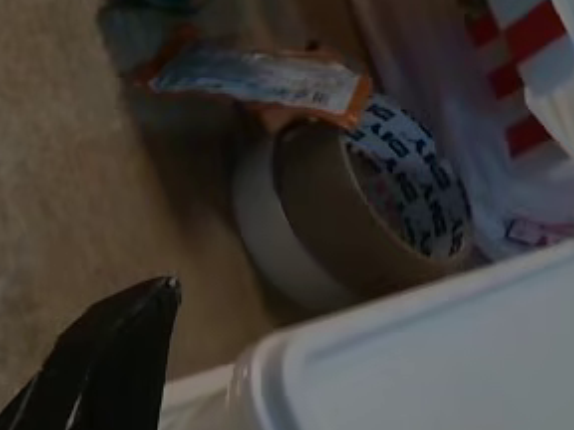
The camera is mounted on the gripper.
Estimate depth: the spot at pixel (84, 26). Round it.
0.32 meters
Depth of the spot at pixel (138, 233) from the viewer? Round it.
0.29 meters
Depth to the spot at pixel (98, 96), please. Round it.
0.31 meters
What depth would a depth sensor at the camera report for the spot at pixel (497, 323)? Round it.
0.24 meters
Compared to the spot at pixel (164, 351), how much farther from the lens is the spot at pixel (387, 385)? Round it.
0.08 meters
